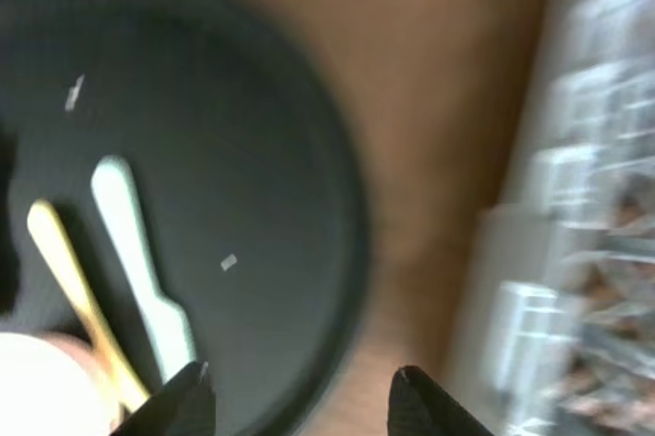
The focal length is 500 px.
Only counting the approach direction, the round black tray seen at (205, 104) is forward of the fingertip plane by 25.1cm.
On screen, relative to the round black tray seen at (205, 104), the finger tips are lower.
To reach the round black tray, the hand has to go left.
